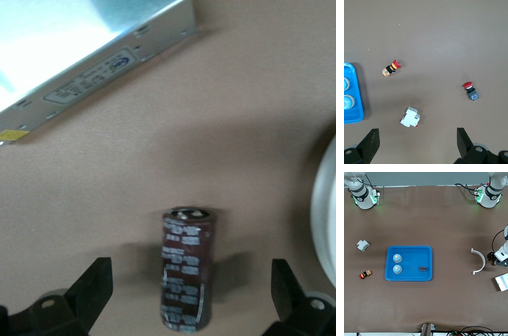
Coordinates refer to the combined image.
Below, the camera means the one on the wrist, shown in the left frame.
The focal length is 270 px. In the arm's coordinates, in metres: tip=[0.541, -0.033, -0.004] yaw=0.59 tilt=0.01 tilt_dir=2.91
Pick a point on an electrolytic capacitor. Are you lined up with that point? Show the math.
Electrolytic capacitor: pixel (187, 270)
Going straight down, the gripper lands at: (191, 273)
Gap right in the picture ≈ 0.000 m
Gap up in the picture ≈ 0.013 m
Picture right, in the arm's axes = (cos(yaw), sin(yaw)) = (cos(0.59), sin(0.59)) = (0.831, 0.556)
Picture up, in the arm's axes = (-sin(yaw), cos(yaw)) = (-0.556, 0.831)
Move = gap right × picture right + gap up × picture up = 0.000 × (0.831, 0.556) + 0.013 × (-0.556, 0.831) = (-0.007, 0.011) m
Goal = tip + move = (0.541, -0.033) + (-0.007, 0.011) = (0.534, -0.022) m
Length of the move = √((-0.007)² + 0.011²) = 0.013 m
Lined up (within 0.02 m)? 0.013 < 0.02, so yes
